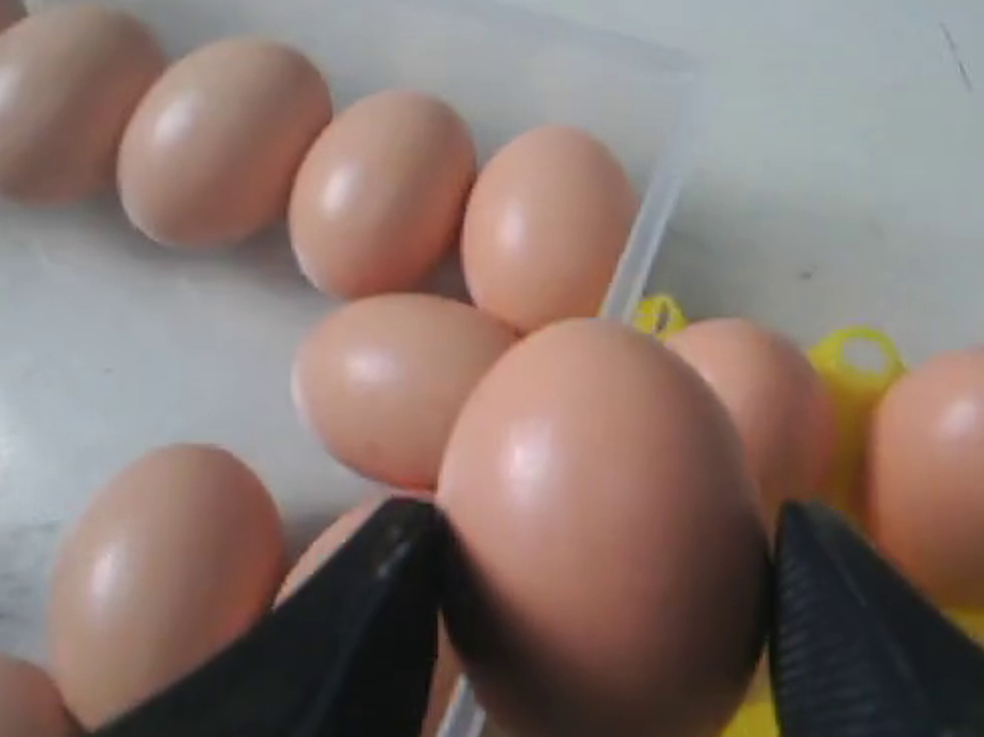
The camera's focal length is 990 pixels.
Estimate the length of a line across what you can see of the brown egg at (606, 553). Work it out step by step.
Real size ≈ 3.6 cm
Opposite edges: (460, 562), (766, 545)
Apparent size = √((766 - 460)² + (562 - 545)²) = 306 px
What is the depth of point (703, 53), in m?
0.31
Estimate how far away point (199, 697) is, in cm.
7.4
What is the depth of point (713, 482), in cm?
11.2
